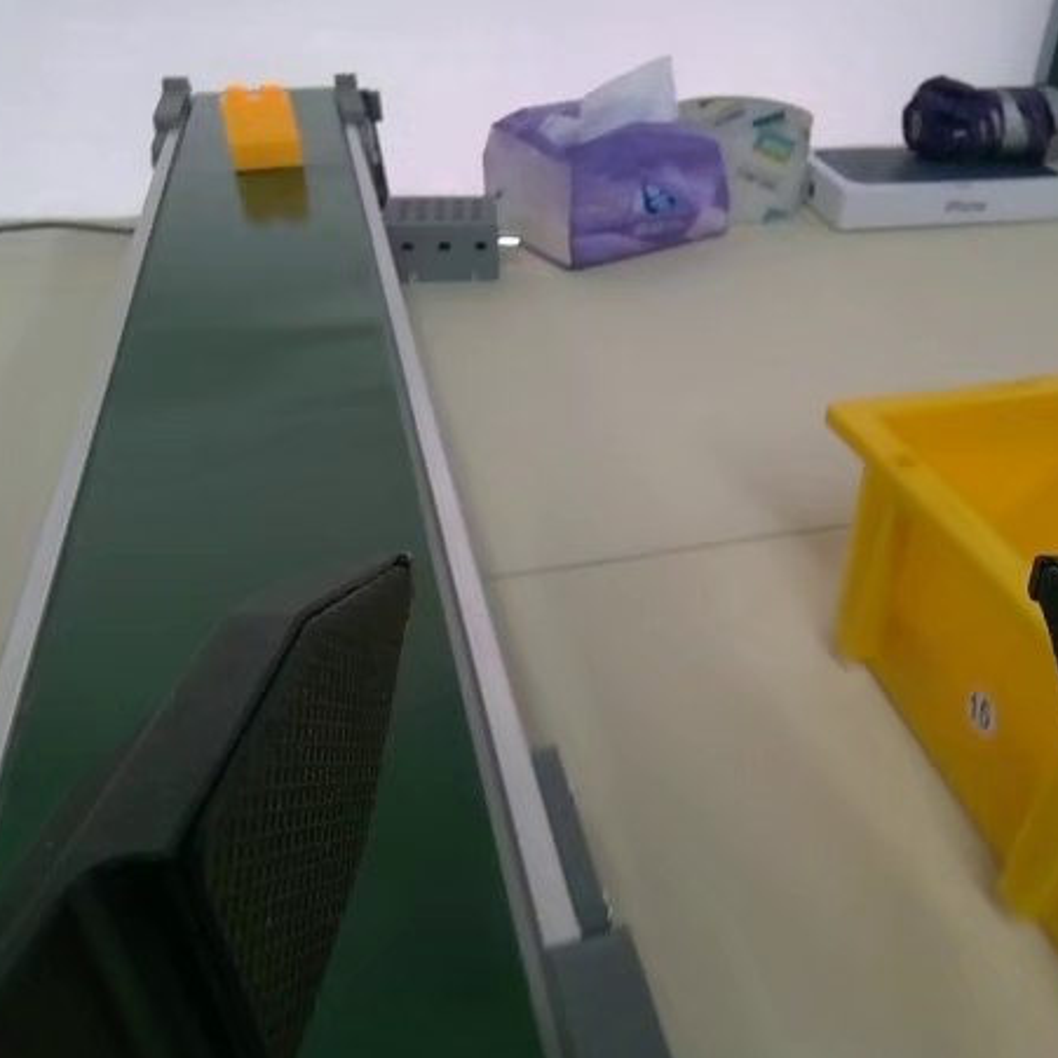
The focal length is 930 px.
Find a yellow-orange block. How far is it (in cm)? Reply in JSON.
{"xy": [261, 134], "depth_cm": 44.2}
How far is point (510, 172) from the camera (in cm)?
54.5
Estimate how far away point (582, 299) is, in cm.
50.4
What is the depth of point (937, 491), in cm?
23.4
